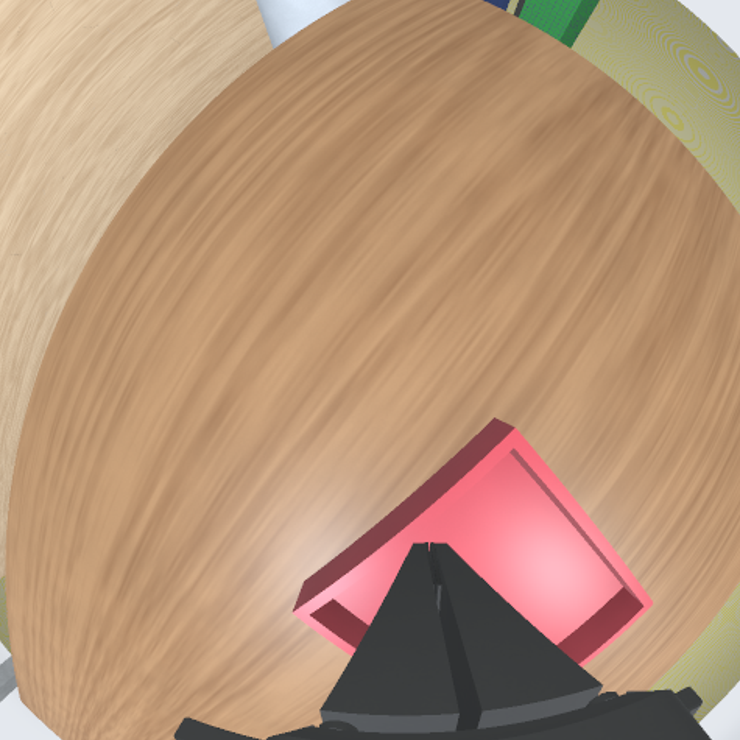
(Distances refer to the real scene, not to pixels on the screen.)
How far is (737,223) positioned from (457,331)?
231 mm

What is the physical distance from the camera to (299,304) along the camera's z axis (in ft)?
0.468

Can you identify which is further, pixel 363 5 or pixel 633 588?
pixel 363 5

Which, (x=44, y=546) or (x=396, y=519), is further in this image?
(x=44, y=546)

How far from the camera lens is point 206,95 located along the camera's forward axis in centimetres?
32.5

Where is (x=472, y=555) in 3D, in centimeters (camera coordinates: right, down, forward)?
(4.5, 8.3, 13.7)

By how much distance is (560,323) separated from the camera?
0.450ft

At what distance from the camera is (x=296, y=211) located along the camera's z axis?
0.468 feet

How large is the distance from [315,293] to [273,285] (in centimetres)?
1.9

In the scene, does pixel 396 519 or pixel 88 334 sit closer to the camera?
pixel 396 519

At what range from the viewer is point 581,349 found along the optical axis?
0.448 ft

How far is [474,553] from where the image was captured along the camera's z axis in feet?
0.448

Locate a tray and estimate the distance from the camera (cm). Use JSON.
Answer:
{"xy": [496, 544], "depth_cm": 13.6}

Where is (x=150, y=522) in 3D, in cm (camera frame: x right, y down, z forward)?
(-11.7, 7.8, 14.8)

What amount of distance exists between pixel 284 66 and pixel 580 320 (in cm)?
20.8

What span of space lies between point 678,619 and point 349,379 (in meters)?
0.283

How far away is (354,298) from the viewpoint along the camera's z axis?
0.465 feet

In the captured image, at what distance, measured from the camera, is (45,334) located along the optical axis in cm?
34.1
